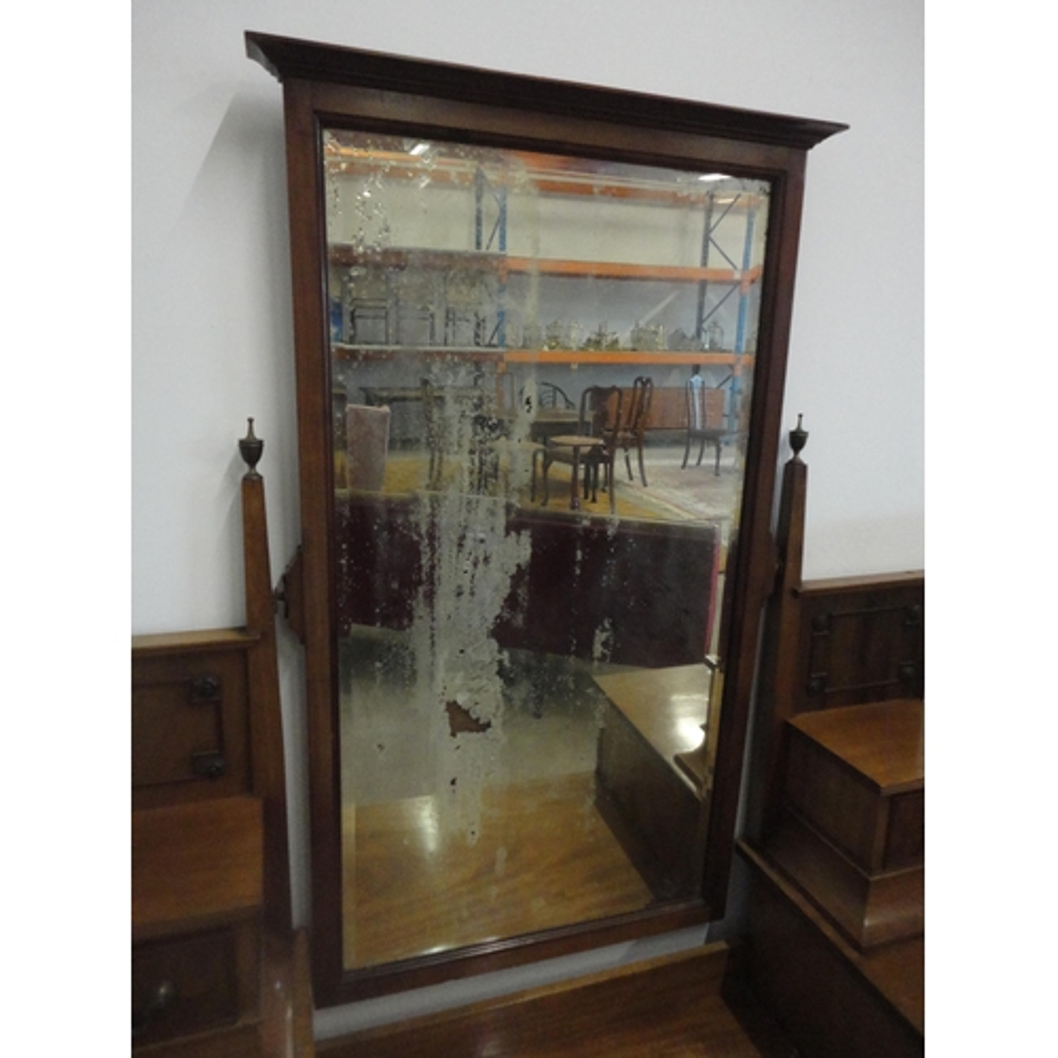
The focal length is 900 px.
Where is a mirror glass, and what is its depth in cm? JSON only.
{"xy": [525, 530], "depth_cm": 100.4}
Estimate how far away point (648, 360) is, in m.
0.999
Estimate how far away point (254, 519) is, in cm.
91.4
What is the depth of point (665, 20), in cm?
96.2
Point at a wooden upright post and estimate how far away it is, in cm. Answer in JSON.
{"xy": [265, 690], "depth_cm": 95.1}
